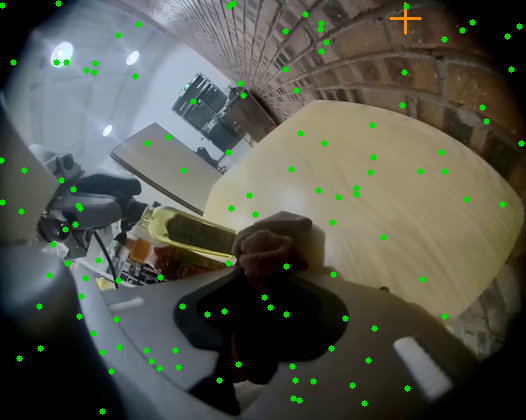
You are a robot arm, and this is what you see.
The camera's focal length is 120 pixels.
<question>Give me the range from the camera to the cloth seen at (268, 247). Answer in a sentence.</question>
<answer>The distance from the camera to the cloth seen at (268, 247) is 0.092 m.</answer>
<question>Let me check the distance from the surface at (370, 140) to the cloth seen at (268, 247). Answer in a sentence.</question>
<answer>The distance from the surface at (370, 140) to the cloth seen at (268, 247) is 0.217 m.</answer>
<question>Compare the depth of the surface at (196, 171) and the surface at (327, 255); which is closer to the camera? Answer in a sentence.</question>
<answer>Weighing the surface at (196, 171) against the surface at (327, 255) for camera distance, the nearer is the surface at (327, 255).</answer>
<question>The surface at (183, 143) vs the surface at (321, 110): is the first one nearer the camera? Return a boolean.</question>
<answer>False</answer>
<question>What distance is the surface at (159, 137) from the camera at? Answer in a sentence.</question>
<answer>From the lens, the surface at (159, 137) is about 1.356 m away.</answer>
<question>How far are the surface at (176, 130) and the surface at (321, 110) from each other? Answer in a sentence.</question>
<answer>The estimated distance from the surface at (321, 110) to the surface at (176, 130) is 5.708 m.</answer>
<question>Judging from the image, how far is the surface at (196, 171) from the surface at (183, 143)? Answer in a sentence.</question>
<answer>The distance of the surface at (196, 171) from the surface at (183, 143) is about 0.557 m.</answer>
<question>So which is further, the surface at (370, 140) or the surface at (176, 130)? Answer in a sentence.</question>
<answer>In this photo, of the surface at (370, 140) and the surface at (176, 130), the more distant one is the surface at (176, 130).</answer>
